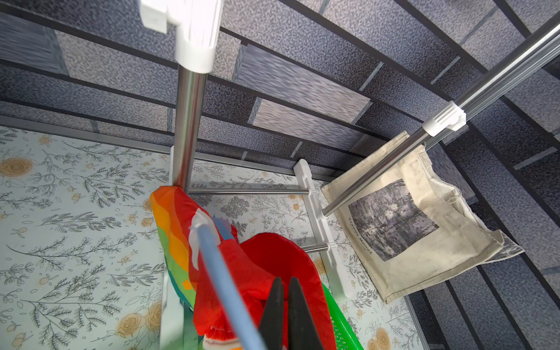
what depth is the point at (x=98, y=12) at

Its depth is about 0.307m.

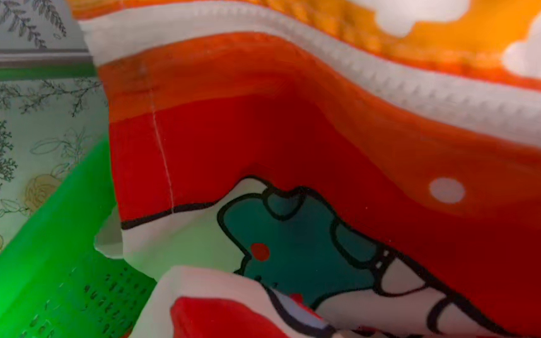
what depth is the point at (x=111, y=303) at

Its depth is about 0.262m.

